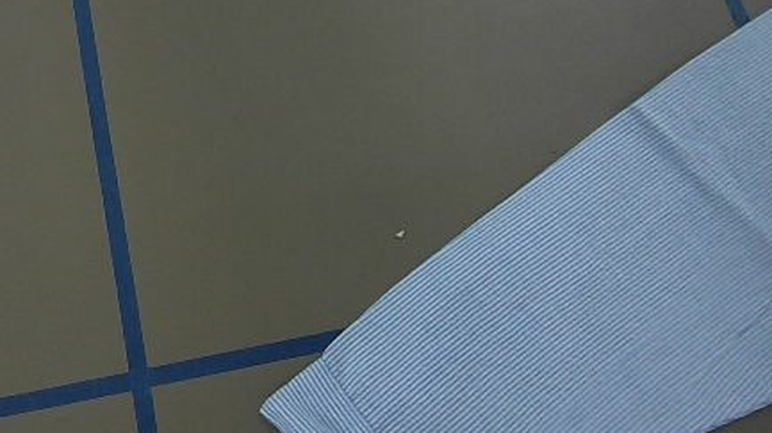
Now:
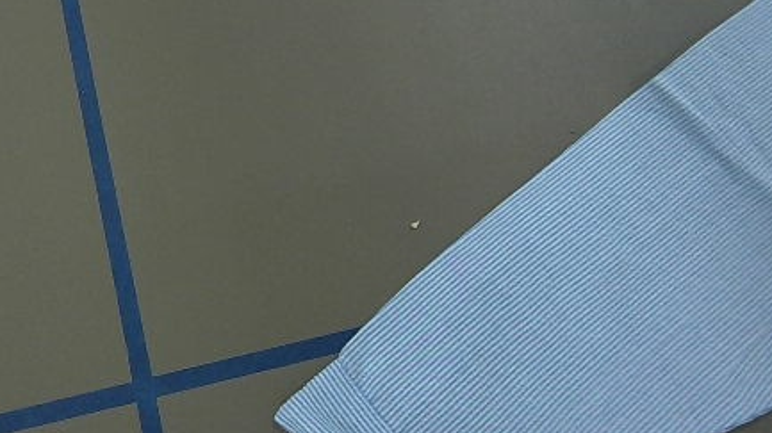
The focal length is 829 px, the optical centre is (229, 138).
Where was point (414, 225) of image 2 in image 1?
[399, 235]
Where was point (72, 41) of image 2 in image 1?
[83, 51]
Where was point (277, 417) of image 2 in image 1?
[262, 410]
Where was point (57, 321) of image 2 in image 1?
[61, 313]
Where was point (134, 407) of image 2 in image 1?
[130, 395]
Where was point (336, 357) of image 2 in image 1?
[320, 355]
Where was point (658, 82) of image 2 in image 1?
[638, 107]
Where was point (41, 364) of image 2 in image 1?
[45, 352]
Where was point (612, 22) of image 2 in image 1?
[597, 47]
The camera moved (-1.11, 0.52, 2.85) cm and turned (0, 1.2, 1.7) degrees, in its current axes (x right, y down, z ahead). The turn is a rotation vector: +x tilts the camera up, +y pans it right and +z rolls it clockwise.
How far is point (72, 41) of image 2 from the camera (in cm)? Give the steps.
Same point in image 1: (83, 51)
Lens distortion: small
Corrected for the turn = (83, 51) rotated by (0, -1.2, -1.7) degrees = (63, 55)
Parallax in y = 55 - 41 = 14 px
Pixels from centre = 55 - 138 = -83 px
Depth = (focal length * move down - pixels from centre * move ahead) / parallax = (829 * 0.52 - (-83) * 2.85) / 14 = (431.08 - (-236.55)) / 14 = 667.63 / 14 = 47.7 cm
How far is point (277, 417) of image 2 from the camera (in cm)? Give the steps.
Same point in image 1: (262, 410)
Lens distortion: small
Corrected for the turn = (262, 410) rotated by (0, -1.2, -1.7) degrees = (253, 409)
Parallax in x = 253 - 277 = -24 px
Pixels from centre = 253 - 229 = 24 px
Depth = (focal length * move right - pixels from centre * move ahead) / parallax = (829 * (-1.11) - 24 * 2.85) / (-24) = (-920.19 - 68.4) / (-24) = -988.59 / (-24) = 41.2 cm
